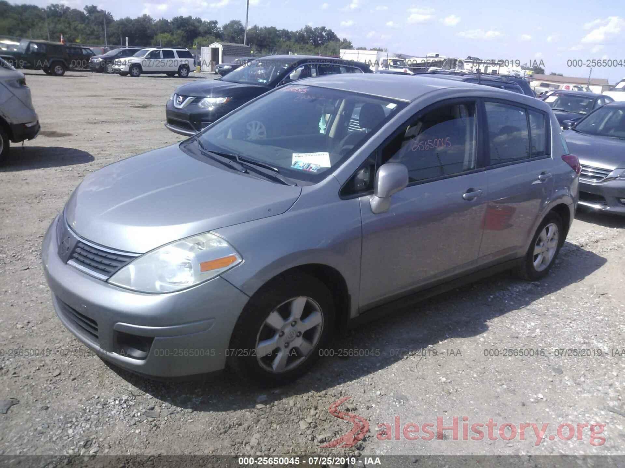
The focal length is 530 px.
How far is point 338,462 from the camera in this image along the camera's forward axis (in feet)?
8.88

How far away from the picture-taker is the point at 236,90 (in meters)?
9.55

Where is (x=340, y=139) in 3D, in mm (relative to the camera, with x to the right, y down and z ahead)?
(185, -639, 3572)

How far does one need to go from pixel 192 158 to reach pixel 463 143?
2.02 metres

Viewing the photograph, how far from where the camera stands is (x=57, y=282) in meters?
2.95

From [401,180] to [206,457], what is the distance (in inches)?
75.7

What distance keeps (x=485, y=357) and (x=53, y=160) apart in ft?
23.8

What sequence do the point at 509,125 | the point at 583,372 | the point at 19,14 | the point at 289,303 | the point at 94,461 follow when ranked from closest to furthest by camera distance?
the point at 94,461, the point at 289,303, the point at 583,372, the point at 509,125, the point at 19,14

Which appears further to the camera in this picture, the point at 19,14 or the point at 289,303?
the point at 19,14

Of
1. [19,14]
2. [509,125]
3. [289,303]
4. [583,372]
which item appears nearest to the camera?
[289,303]

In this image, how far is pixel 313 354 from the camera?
10.8 feet

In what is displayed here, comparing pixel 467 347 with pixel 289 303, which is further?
pixel 467 347

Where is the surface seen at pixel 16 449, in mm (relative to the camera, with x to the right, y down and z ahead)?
(-1458, 1061, 2609)

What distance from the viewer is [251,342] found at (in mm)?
2902

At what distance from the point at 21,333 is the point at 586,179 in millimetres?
7105

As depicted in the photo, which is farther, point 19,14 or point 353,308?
point 19,14

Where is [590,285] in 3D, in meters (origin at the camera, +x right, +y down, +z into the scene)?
(2.74, 0.51, 5.25)

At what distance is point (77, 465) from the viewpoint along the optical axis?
2.54 meters

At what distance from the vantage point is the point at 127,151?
9.17 metres

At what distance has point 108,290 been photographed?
2.72 metres

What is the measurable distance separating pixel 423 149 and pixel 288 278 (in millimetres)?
1429

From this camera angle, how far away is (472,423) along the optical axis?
122 inches

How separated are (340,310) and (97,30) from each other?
68520 mm
